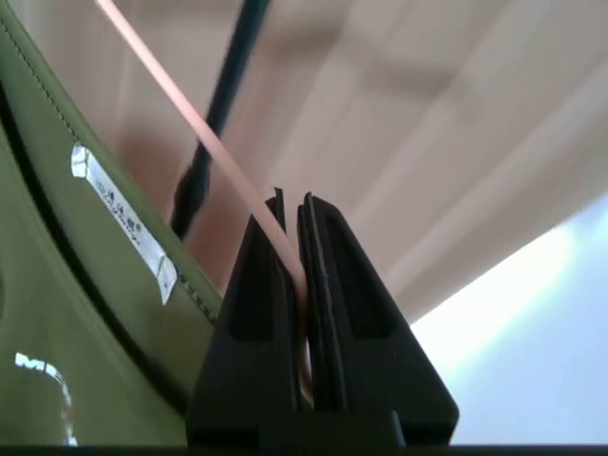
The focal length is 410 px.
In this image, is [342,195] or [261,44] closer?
[261,44]

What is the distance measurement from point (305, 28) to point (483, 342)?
74.1cm

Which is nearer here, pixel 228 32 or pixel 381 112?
pixel 228 32

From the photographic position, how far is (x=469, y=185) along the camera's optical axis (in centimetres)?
77.2

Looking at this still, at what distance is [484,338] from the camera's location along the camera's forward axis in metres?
0.918

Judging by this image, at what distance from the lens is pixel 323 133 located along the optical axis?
707mm

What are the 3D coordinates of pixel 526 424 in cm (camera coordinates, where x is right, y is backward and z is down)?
(43.7, -84.6, 39.0)

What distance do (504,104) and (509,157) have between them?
0.340 ft

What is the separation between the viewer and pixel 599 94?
628mm

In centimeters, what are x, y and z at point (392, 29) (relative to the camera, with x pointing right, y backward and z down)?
(11.9, -57.1, -27.0)

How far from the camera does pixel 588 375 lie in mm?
769

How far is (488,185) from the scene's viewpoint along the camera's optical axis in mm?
767

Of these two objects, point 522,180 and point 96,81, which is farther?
point 522,180

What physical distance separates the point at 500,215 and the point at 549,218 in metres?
0.083

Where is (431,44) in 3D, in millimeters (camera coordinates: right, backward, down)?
(179, -600, -260)

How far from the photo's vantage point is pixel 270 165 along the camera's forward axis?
74.5 cm

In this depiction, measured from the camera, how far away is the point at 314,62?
1.945 ft

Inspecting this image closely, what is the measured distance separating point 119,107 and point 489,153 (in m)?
0.598

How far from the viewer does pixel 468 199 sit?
795 millimetres

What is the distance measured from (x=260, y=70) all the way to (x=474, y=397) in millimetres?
817

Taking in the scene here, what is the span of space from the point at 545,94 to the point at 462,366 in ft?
1.977
